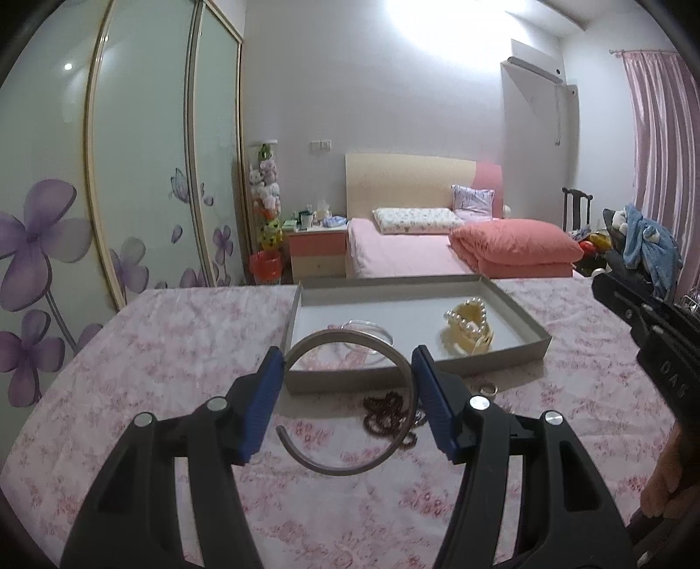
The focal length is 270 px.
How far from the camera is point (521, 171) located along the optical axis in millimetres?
2141

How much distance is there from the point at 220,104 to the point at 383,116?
4.299 ft

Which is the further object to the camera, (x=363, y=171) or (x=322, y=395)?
(x=363, y=171)

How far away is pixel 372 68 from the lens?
173.1cm

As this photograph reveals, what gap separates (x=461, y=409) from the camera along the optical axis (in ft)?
0.233

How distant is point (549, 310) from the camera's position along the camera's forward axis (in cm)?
38.6

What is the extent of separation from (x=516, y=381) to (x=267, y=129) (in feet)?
7.739

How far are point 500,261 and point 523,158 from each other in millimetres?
1828

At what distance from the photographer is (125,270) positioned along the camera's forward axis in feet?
2.527

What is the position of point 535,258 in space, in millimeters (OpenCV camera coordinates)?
(943, -140, 1123)

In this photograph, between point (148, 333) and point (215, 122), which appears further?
point (215, 122)

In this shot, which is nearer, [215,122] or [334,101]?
[215,122]

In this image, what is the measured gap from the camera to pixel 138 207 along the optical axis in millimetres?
832

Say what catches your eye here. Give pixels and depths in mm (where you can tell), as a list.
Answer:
- bed (415, 258): 1459 mm
- open silver bangle (346, 402)
- grey tray (525, 345): 262 mm
- thin silver bangle (366, 338)
- pearl hair clip (467, 328): 308 mm
- nightstand (317, 255): 2051 mm

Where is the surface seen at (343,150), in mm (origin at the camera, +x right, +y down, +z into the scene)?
(-49, -1124, 2042)

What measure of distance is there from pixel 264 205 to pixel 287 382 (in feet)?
6.486

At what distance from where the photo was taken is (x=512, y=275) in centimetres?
118.9

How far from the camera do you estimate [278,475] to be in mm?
175
